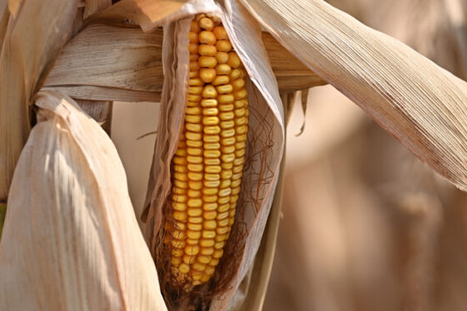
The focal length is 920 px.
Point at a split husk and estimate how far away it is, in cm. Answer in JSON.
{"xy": [70, 262], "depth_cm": 54.7}
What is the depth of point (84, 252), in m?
0.545
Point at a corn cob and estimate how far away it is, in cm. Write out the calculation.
Location: (208, 157)
Endpoints: (188, 290), (218, 19)
Apparent size = √((218 - 188)² + (290 - 19)²) = 273 px
Actual size ≈ 17.7 cm
Depth = focal length × actual size / apparent size = 920 × 17.7 / 273 = 59.6 cm
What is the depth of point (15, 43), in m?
0.568
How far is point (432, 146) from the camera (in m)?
0.591
